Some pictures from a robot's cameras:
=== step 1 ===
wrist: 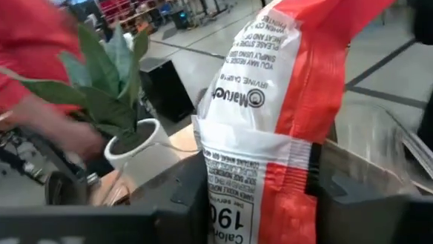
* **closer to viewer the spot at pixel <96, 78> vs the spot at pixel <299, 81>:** spot at pixel <299, 81>
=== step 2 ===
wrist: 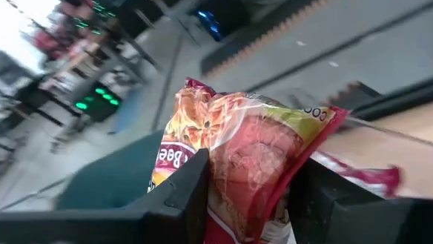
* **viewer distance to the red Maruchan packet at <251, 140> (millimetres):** 89
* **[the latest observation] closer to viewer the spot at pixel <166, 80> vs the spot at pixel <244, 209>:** spot at pixel <244, 209>
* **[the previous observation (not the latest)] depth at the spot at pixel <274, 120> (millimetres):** 73
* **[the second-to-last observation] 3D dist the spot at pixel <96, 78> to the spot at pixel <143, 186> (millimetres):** 169
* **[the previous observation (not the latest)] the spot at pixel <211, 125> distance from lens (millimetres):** 79
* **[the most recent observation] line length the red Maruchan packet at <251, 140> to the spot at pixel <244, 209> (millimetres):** 25
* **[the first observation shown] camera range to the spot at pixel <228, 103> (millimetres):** 78
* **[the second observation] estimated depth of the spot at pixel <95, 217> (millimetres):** 36
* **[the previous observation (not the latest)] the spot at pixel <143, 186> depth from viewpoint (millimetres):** 363
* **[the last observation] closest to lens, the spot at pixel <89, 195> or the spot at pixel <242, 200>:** spot at pixel <242, 200>
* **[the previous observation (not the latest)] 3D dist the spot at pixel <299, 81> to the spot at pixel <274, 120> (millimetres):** 14
